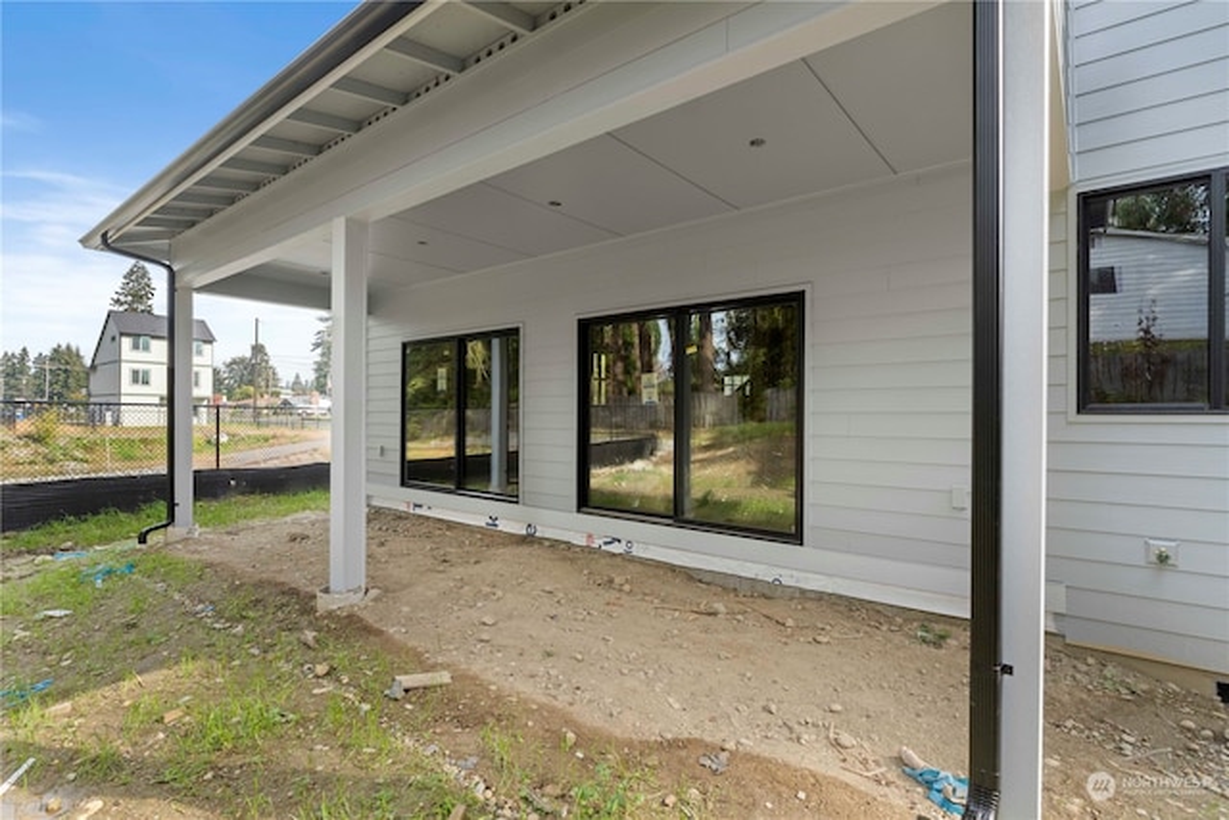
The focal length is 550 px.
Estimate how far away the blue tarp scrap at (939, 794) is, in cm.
184.9
